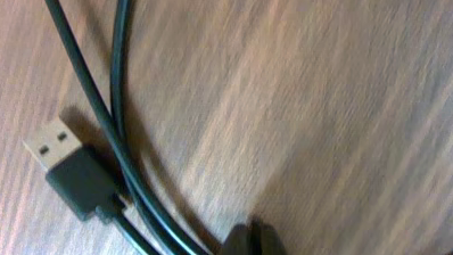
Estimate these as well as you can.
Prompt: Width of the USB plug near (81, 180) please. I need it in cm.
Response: 1.5 centimetres

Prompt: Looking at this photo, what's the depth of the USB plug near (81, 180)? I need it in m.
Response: 0.104 metres

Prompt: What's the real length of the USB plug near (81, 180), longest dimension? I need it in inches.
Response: 1.4 inches

